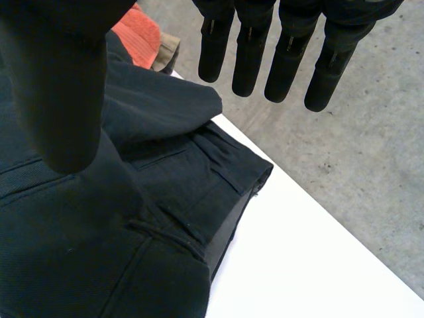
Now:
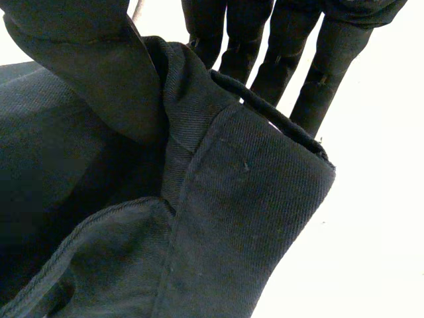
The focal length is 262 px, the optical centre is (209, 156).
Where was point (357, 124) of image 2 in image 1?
[386, 64]
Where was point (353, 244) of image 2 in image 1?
[355, 191]
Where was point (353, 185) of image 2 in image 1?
[368, 129]
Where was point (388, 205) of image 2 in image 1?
[401, 154]
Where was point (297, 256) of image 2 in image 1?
[295, 192]
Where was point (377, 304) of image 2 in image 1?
[367, 251]
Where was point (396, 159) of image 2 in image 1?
[421, 105]
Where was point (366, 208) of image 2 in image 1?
[377, 155]
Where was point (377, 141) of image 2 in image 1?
[405, 84]
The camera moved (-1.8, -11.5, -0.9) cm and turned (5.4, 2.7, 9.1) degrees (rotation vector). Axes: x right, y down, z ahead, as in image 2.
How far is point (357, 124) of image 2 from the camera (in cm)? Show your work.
Match in image 1: (386, 64)
Lens distortion: small
Without the rotation = (386, 64) rotated by (-5.4, -2.7, -9.1) degrees = (350, 69)
Shift in y = 69 - 124 = -55 px
Pixels from centre = 69 - 156 = -87 px
Depth = (focal length * move down - pixels from centre * move ahead) / shift = (262 * (-11.5) - (-87) * (-0.9)) / (-55) = (-3013 - 78.3) / (-55) = -3091.3 / (-55) = 56.2 cm
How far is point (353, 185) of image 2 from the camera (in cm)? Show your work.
Match in image 1: (368, 129)
Lens distortion: small
Without the rotation = (368, 129) rotated by (-5.4, -2.7, -9.1) degrees = (346, 131)
Shift in y = 131 - 185 = -54 px
Pixels from centre = 131 - 156 = -25 px
Depth = (focal length * move down - pixels from centre * move ahead) / shift = (262 * (-11.5) - (-25) * (-0.9)) / (-54) = (-3013 - 22.5) / (-54) = -3035.5 / (-54) = 56.2 cm
